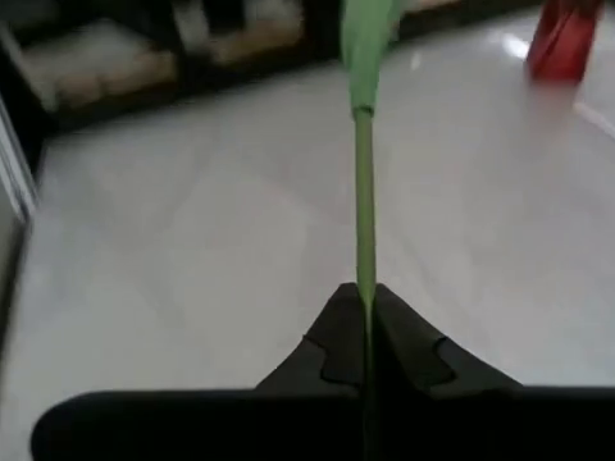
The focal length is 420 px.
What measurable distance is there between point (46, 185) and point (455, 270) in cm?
40.2

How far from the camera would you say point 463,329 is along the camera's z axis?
266 mm

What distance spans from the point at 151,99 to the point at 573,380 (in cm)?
48.7

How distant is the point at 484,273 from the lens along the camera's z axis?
0.291 m

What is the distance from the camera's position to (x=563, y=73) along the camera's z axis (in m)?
0.420

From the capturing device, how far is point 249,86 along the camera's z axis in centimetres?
49.9

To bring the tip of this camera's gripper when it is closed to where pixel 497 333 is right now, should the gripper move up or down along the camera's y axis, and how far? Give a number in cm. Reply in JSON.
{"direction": "down", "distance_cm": 4.8}

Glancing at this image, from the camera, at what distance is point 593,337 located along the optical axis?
25.1 cm

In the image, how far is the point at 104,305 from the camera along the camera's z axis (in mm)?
319

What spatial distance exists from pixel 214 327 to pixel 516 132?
1.054 ft

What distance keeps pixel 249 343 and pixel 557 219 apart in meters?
0.251

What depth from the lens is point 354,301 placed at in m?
0.091

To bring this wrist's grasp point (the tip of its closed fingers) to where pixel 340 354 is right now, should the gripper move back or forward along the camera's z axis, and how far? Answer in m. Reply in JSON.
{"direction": "back", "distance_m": 0.041}

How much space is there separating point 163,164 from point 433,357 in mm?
403

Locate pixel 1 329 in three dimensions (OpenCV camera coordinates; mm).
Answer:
(-230, 75, 317)

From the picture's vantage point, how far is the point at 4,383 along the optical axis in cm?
28.8

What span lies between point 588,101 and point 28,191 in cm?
56.0

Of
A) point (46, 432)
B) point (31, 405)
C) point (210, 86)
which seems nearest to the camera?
point (46, 432)

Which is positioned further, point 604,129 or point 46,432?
point 604,129

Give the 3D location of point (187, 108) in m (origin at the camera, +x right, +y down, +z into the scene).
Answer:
(-0.139, -0.143, 0.487)

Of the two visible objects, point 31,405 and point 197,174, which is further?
point 197,174

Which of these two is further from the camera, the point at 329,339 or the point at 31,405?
the point at 31,405

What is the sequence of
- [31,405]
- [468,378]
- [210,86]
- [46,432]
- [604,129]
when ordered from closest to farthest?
1. [46,432]
2. [468,378]
3. [31,405]
4. [604,129]
5. [210,86]

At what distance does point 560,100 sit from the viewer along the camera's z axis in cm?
40.4

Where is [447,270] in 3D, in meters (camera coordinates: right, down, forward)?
(0.102, 0.029, 0.297)

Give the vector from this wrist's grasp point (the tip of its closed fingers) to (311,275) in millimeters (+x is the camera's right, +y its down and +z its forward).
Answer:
(-11, 15, 201)

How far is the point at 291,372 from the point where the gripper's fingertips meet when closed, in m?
0.050
